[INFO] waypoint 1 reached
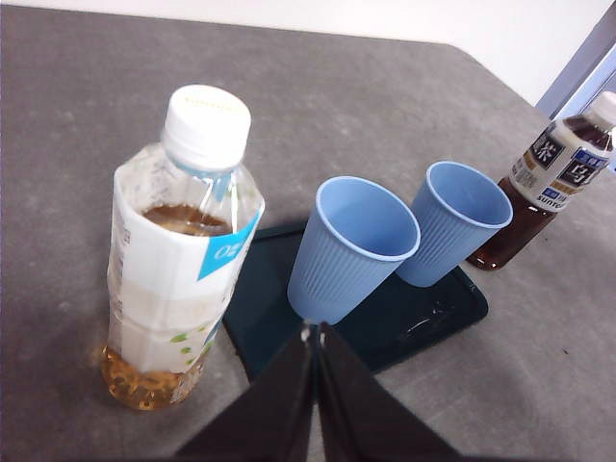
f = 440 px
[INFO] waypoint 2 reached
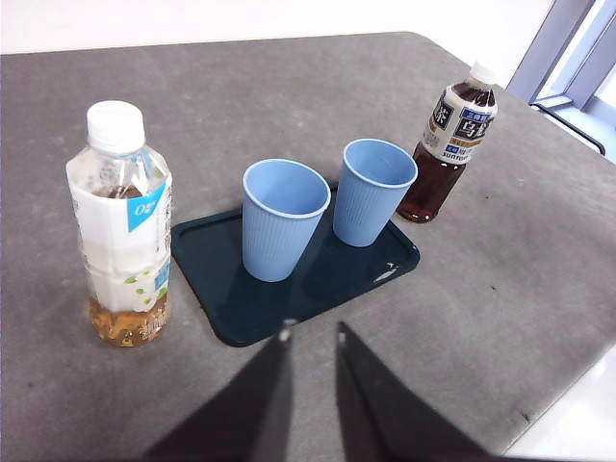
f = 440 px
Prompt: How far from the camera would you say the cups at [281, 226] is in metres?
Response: 0.390

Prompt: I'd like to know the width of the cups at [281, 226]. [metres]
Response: 0.073

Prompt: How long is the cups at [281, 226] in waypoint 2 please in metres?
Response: 0.120

